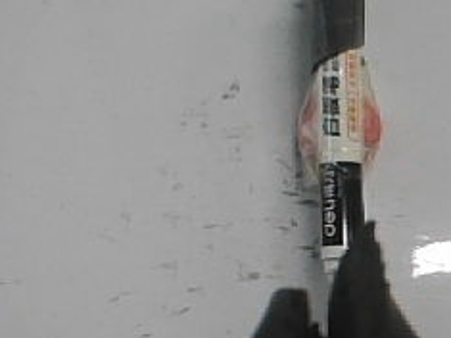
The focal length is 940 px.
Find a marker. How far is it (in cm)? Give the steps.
Location: (340, 116)
Endpoints: (306, 103), (375, 103)
Span in the image = 375 - 306 = 69 px
Actual span ≈ 2.4 cm
Depth = focal length * actual span / span in the image = 940 * 2.4 / 69 = 32.7 cm
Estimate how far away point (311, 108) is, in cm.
32.6
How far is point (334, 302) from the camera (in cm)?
11.6
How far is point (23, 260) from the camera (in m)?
0.336
